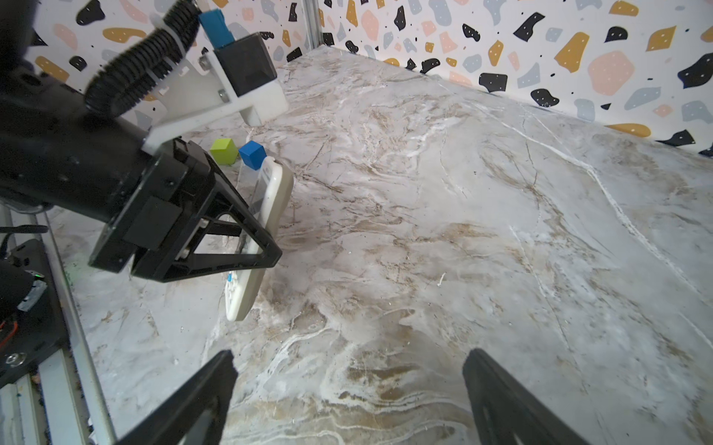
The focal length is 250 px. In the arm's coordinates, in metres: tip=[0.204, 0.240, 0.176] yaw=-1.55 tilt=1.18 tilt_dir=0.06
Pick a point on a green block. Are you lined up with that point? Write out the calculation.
Green block: at (224, 150)
Spot straight below the gripper: (366, 411)
Gap right in the picture ≈ -0.220 m
Gap up in the picture ≈ 0.335 m
Picture right, in the arm's axes = (cos(yaw), sin(yaw)) = (cos(-1.55), sin(-1.55)) = (0.021, -1.000)
Picture up, in the arm's axes = (-sin(yaw), cos(yaw)) = (1.000, 0.021)
Move = gap right × picture right + gap up × picture up = -0.220 × (0.021, -1.000) + 0.335 × (1.000, 0.021) = (0.330, 0.227) m
New position = tip + move = (0.204, 0.240) + (0.330, 0.227) = (0.534, 0.467) m
Length of the move = √(0.330² + 0.227²) = 0.401 m
Lined up (within 0.02 m)? 0.401 ≥ 0.02, so no
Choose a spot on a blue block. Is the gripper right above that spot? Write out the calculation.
Blue block: at (253, 155)
Spot straight below the gripper: (366, 411)
Gap right in the picture ≈ -0.166 m
Gap up in the picture ≈ 0.319 m
Picture right, in the arm's axes = (cos(yaw), sin(yaw)) = (cos(-1.55), sin(-1.55)) = (0.021, -1.000)
Picture up, in the arm's axes = (-sin(yaw), cos(yaw)) = (1.000, 0.021)
Move = gap right × picture right + gap up × picture up = -0.166 × (0.021, -1.000) + 0.319 × (1.000, 0.021) = (0.316, 0.173) m
New position = tip + move = (0.204, 0.240) + (0.316, 0.173) = (0.520, 0.413) m
Length of the move = √(0.316² + 0.173²) = 0.360 m
Lined up (within 0.02 m)? 0.360 ≥ 0.02, so no
